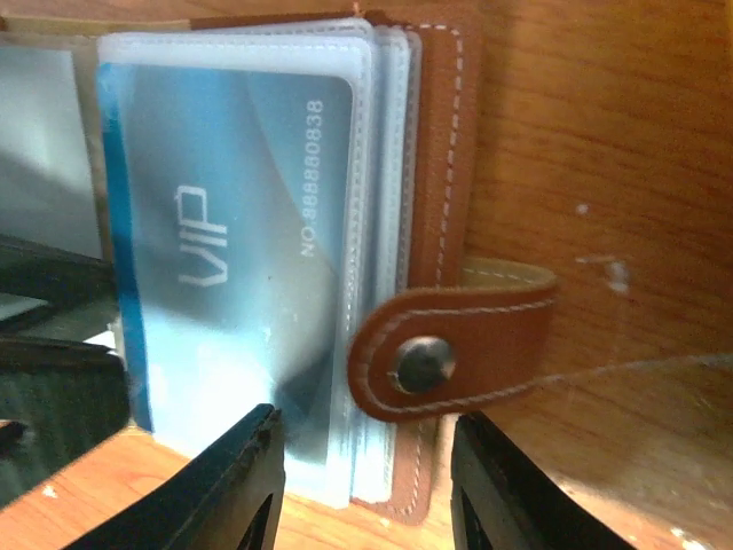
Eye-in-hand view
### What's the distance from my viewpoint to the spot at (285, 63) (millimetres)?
Depth: 73 millimetres.

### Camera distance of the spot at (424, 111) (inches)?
About 2.9 inches from the camera.

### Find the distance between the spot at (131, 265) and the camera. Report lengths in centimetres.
Around 9.7 centimetres.

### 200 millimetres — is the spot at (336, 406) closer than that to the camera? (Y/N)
Y.

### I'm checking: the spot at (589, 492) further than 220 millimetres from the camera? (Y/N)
N.

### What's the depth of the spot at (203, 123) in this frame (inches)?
3.2 inches or so.

